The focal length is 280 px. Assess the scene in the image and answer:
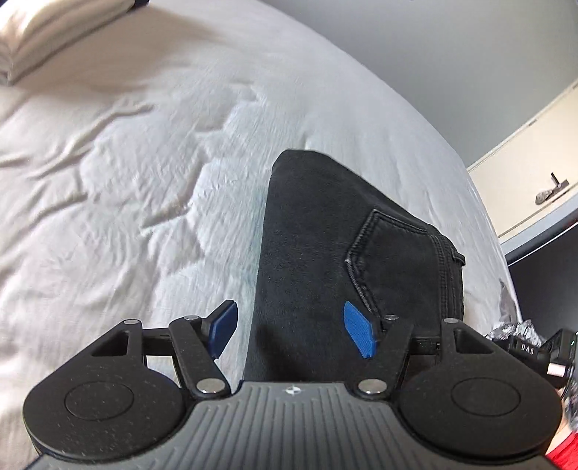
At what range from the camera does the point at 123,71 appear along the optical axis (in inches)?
9.67

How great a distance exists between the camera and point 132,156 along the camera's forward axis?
21.4 cm

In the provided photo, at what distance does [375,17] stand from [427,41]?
39.7cm

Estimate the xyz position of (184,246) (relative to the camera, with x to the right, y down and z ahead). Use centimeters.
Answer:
(-8.3, 0.9, 20.7)

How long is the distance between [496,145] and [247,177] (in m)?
2.632

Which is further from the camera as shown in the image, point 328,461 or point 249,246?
point 249,246

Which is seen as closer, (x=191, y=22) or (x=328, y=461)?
(x=328, y=461)

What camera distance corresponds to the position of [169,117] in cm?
25.6

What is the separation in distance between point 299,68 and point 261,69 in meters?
0.135

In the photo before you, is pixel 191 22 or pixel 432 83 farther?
pixel 432 83

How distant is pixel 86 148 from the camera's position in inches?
7.44

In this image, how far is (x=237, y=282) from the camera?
218 millimetres

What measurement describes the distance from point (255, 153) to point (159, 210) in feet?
0.443

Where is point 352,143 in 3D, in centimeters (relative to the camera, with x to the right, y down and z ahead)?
(10.9, -15.9, 45.1)

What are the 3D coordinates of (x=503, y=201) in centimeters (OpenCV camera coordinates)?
(181.8, -29.1, 180.1)

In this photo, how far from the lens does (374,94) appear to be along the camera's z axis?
73.1 centimetres

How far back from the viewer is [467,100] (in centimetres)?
162.2

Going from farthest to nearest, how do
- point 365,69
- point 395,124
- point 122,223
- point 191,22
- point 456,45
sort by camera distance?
point 456,45 → point 365,69 → point 395,124 → point 191,22 → point 122,223

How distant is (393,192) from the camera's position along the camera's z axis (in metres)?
0.453

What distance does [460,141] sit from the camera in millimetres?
1930

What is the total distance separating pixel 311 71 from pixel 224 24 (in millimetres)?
226

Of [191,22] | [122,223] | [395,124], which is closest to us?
[122,223]

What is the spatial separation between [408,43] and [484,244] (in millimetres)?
1513
